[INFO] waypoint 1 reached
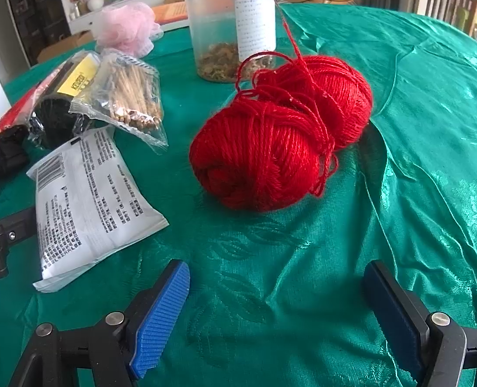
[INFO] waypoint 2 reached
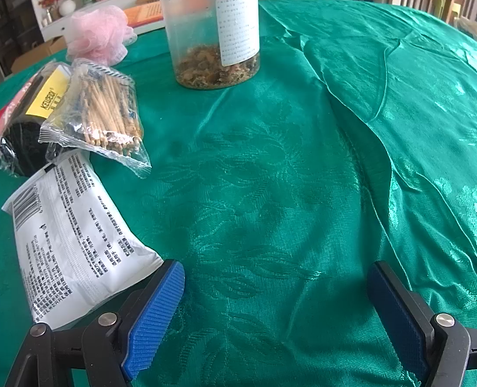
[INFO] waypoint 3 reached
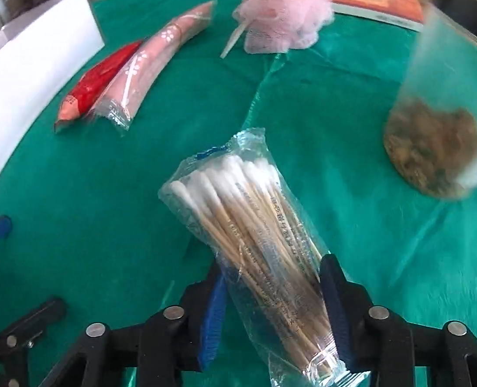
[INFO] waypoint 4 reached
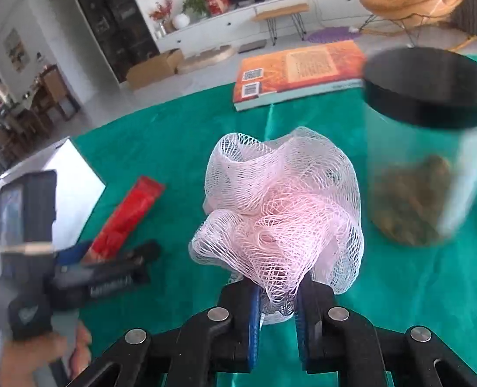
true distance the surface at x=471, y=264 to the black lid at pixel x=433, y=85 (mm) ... 123
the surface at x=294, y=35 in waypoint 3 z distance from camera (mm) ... 201
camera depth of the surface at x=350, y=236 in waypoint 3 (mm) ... 125
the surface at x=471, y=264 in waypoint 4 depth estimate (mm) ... 122
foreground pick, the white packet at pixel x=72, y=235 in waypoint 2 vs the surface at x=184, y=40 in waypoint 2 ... white packet at pixel x=72, y=235 in waypoint 2
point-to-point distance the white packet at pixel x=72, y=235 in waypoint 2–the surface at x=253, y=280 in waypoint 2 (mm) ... 92
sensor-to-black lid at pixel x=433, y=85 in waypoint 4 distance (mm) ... 83
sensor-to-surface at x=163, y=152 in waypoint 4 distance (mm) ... 359
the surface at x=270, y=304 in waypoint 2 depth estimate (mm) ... 104
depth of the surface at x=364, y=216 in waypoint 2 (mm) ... 121
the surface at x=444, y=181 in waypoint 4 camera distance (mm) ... 105
